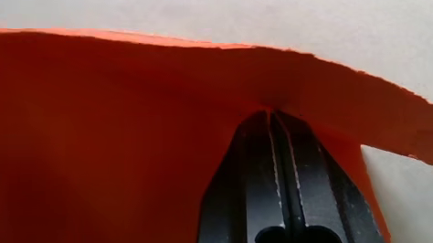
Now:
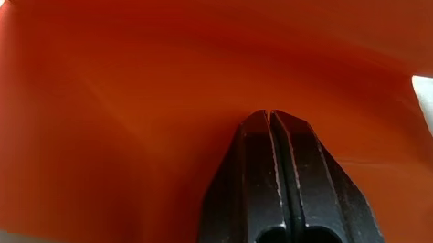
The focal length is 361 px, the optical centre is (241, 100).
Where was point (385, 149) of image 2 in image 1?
hidden
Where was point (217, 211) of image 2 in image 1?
on the gripper
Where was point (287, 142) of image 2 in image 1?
on the gripper
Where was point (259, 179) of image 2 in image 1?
on the gripper
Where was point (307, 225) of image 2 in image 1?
on the gripper
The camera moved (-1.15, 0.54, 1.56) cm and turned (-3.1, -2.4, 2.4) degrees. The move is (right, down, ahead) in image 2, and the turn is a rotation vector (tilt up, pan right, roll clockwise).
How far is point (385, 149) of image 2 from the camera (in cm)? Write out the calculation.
Match in image 1: hidden, so can't triangulate
Depth by eye ≈ 11.1 cm
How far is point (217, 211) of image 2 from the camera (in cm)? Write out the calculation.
Match in image 1: it moves with the camera, so can't triangulate
Depth by eye ≈ 6.2 cm
